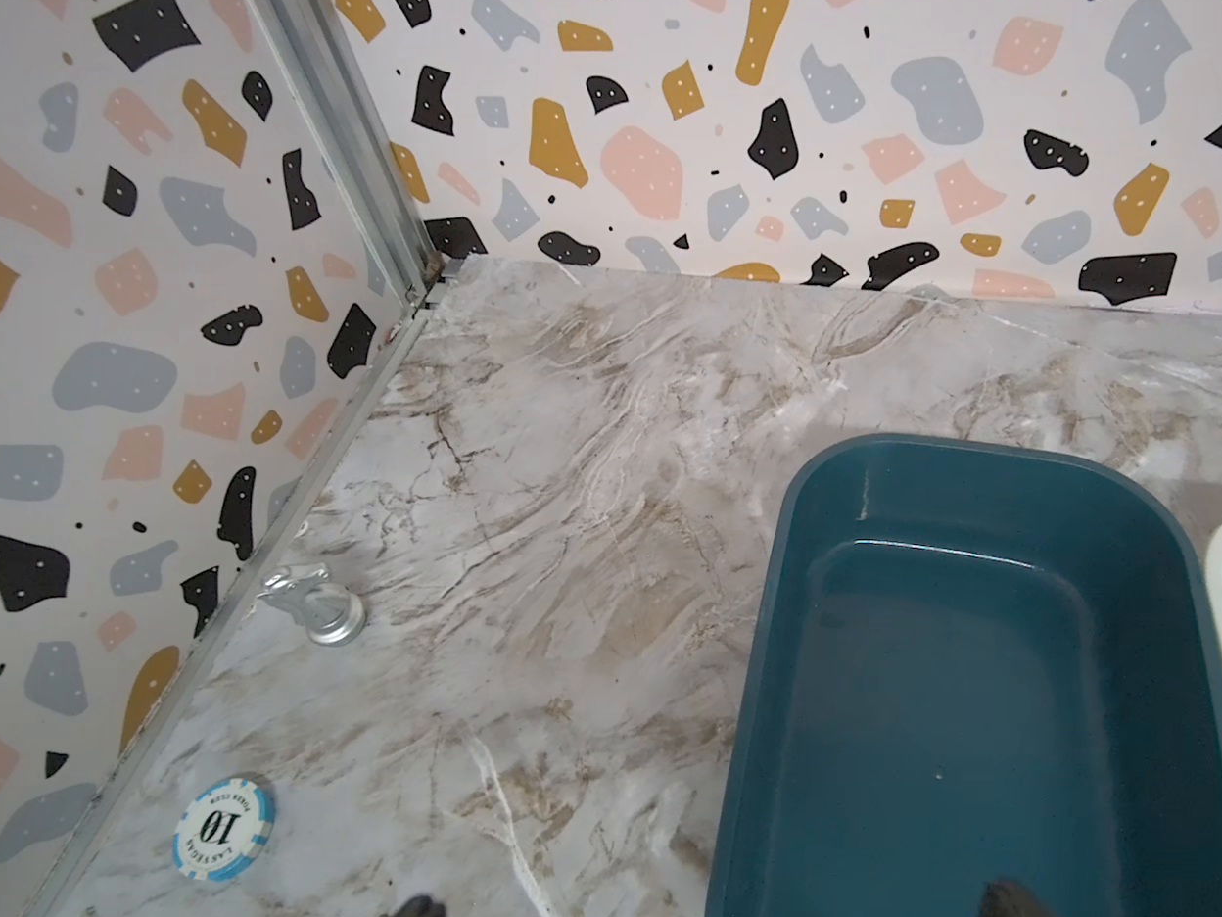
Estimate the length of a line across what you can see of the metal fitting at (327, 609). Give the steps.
True span ≈ 4.9 cm
Opposite edges: (276, 570), (357, 633)
Span in the image = √((357 − 276)² + (633 − 570)²) = 103 px
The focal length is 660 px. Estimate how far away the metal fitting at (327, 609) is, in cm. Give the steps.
Distance = focal length × true span ÷ span in the image = 660 × 4.9 ÷ 103 = 31.4 cm
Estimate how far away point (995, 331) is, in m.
0.425
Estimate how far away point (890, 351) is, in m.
0.421
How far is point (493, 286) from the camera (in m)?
0.485
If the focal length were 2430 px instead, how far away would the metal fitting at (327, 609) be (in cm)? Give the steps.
Distance = focal length × true span ÷ span in the image = 2430 × 4.9 ÷ 103 = 115.6 cm
